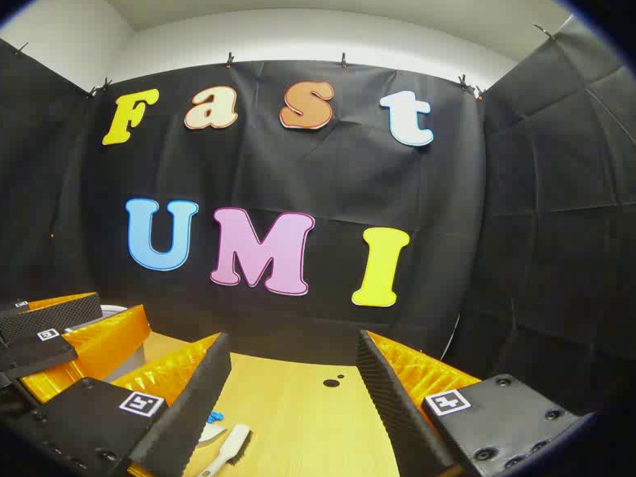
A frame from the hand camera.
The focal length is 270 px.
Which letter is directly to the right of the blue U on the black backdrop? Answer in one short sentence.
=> The pink M is directly to the right of the blue U.
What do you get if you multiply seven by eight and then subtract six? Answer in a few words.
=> The result is fifty.
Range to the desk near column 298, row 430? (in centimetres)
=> ~53.6 cm
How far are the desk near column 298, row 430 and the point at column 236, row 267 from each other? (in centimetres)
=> ~69.7 cm
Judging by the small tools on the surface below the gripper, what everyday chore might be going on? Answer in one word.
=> Cleaning
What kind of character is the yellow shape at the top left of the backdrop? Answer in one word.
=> Letter
